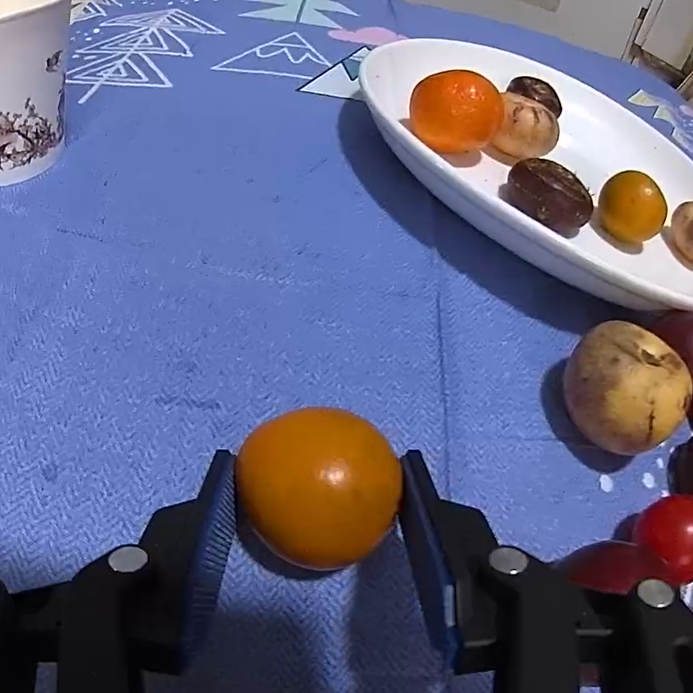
Query: Is it wrong to say the paper cup isn't to the left of the orange round fruit located at (x=321, y=499)?
Result: yes
Query: After applying np.flipud to the image, which would appear lower, the paper cup or the orange round fruit located at (x=321, y=499)?
Result: the paper cup
Query: If the two were slid sideways, each keeping its distance from the camera, until they overlapped in the picture, which of the orange round fruit located at (x=321, y=499) or the paper cup would be on top?
Result: the orange round fruit
Query: Taking error as where the robot ended minus where it should be, in image x increasing rightward: if it should be at the paper cup but ended at the orange round fruit located at (x=321, y=499), is the error positive or negative?
Result: positive
Query: Could the gripper sweep through the whole right half of the photo and hit the part of the white oval plate located at (x=497, y=209)?
Result: yes
Query: A robot reported the orange round fruit located at (x=321, y=499) as the less distant object compared with the paper cup. Was that report accurate?
Result: yes
